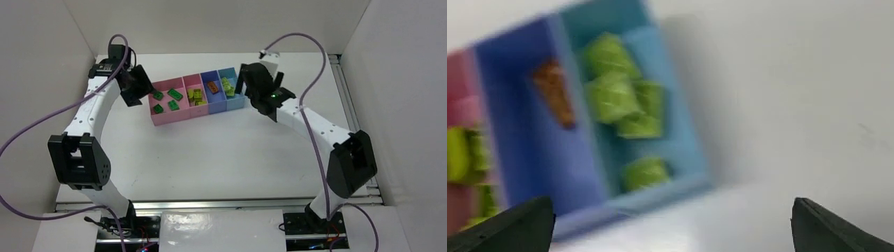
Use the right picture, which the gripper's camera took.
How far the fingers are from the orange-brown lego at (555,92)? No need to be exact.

approx. 259 millimetres

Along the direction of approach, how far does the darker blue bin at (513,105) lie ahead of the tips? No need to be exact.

approx. 176 millimetres

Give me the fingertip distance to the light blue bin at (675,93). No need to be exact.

approx. 235 millimetres

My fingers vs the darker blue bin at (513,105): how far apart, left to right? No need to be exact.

143 millimetres to the left

